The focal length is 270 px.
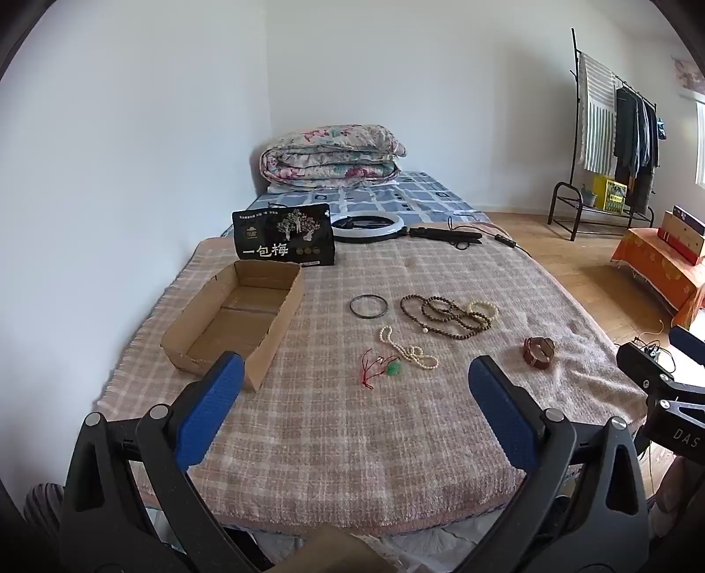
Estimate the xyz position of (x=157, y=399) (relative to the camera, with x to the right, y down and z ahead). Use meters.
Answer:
(-0.306, 0.190, 0.310)

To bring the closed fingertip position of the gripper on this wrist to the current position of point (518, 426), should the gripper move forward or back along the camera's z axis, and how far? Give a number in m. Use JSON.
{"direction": "back", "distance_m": 0.066}

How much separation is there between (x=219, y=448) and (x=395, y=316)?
353 mm

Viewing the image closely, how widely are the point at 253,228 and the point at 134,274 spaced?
0.992 feet

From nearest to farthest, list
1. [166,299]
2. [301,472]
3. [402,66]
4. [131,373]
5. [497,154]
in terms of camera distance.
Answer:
[301,472] < [131,373] < [166,299] < [402,66] < [497,154]

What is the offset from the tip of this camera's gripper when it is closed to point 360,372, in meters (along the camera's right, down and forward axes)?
(0.011, 0.100, 0.241)

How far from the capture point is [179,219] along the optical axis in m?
0.638

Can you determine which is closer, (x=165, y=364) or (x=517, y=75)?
(x=165, y=364)

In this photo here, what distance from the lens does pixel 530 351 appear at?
351 millimetres

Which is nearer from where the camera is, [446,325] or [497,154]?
[446,325]

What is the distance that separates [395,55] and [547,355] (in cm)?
186.8

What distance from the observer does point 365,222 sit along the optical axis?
0.905 m

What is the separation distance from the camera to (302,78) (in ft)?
4.559

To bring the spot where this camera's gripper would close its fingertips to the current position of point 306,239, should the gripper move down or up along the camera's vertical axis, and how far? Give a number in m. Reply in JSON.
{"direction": "up", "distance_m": 0.123}

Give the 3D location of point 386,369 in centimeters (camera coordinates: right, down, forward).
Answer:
(4.8, 13.2, 37.5)

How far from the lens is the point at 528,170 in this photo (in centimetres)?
174.6

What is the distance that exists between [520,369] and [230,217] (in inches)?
42.15

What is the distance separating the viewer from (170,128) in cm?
53.4

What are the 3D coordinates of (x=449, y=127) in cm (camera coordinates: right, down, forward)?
(67.0, -104.5, 160.1)

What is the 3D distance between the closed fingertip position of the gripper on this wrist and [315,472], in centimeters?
22.1

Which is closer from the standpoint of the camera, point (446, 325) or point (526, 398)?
point (526, 398)

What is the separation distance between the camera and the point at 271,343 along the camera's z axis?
0.377 meters

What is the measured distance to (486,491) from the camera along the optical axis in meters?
0.202

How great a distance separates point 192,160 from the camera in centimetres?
68.0

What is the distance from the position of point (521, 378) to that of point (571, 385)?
0.324ft

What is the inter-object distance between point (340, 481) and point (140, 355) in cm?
41.9

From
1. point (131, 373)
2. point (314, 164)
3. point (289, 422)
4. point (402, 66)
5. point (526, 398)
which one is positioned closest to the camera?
point (526, 398)
